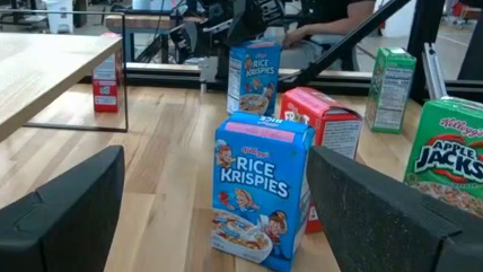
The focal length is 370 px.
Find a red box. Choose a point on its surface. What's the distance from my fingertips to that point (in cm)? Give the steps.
Where the fingertips would meet: at (221, 163), depth ≈ 11.0 cm
Red box: at (108, 72), depth ≈ 63.1 cm
Forward = object depth − fingertip depth = 63.1 − 11.0 = 52.1 cm
Right of the fingertips ≈ -14.5 cm
Down from the fingertips ≈ -6.6 cm
Distance = √(forward² + right² + down²) = √(52.1² + (-14.5)² + (-6.6)²) = 54.5 cm
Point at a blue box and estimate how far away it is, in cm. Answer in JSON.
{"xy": [261, 192], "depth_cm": 29.4}
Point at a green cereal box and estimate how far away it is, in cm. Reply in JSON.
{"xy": [470, 140], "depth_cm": 33.2}
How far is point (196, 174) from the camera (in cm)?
45.7
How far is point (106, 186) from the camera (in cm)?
8.8
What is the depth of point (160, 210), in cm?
38.9
